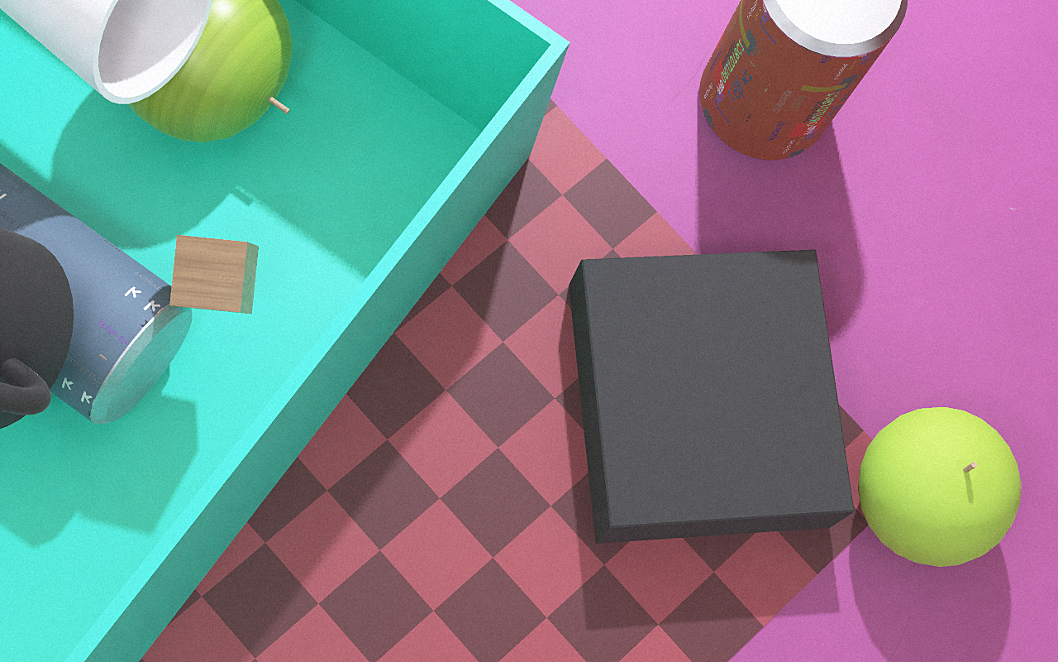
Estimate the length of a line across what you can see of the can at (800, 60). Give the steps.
True span ≈ 6.5 cm
Edges: (734, 12), (849, 96)
Span in the image = √((849 - 734)² + (96 - 12)²) = 142 px
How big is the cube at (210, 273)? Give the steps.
True span ≈ 3.3 cm
Edges: (174, 270), (254, 278)
Span in the image = √((254 - 174)² + (278 - 270)²) = 80 px
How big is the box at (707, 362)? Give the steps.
True span ≈ 12.6 cm
Edges: (696, 254), (725, 533)
Span in the image = √((725 - 696)² + (533 - 254)²) = 281 px
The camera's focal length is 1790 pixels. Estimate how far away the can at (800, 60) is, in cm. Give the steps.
Depth = focal length × true span / span in the image = 1790 × 6.5 / 142 = 81.9 cm
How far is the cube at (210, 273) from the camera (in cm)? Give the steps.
Depth = focal length × true span / span in the image = 1790 × 3.3 / 80 = 73.8 cm
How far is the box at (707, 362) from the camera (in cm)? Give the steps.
Depth = focal length × true span / span in the image = 1790 × 12.6 / 281 = 80.3 cm
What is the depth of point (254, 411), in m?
0.795
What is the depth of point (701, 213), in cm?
85.8
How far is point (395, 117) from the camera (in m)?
0.847
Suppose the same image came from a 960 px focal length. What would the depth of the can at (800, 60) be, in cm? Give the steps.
Depth = focal length × true span / span in the image = 960 × 6.5 / 142 = 43.9 cm
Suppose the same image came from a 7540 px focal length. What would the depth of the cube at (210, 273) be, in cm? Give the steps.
Depth = focal length × true span / span in the image = 7540 × 3.3 / 80 = 311.0 cm
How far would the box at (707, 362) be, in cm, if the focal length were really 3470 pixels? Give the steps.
Depth = focal length × true span / span in the image = 3470 × 12.6 / 281 = 155.6 cm
